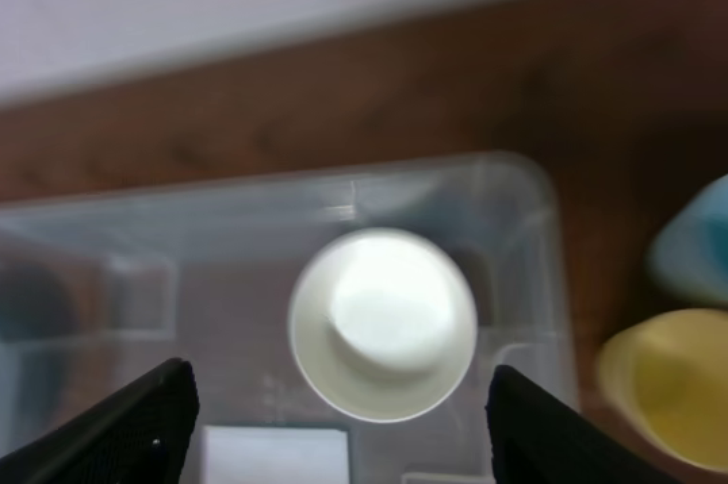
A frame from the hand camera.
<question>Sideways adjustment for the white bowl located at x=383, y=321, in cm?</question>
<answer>The side offset from the fingertips to the white bowl located at x=383, y=321 works out to 3.4 cm to the right.</answer>
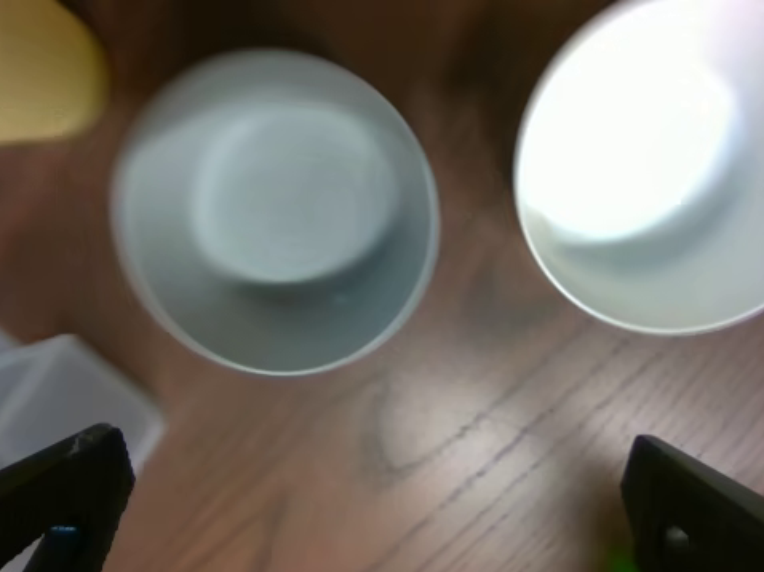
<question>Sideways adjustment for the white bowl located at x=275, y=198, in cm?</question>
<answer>The side offset from the fingertips to the white bowl located at x=275, y=198 works out to 4.3 cm to the left.</answer>
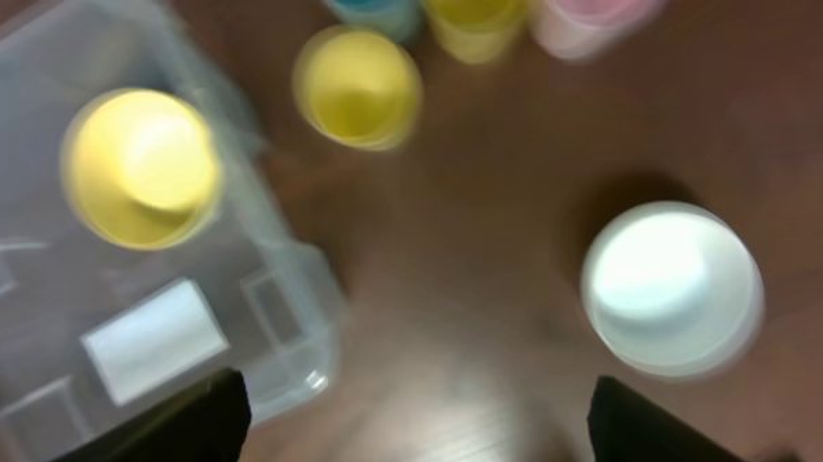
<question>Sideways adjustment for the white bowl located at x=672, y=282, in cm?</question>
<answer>The side offset from the fingertips to the white bowl located at x=672, y=282 works out to 21.1 cm to the right.</answer>
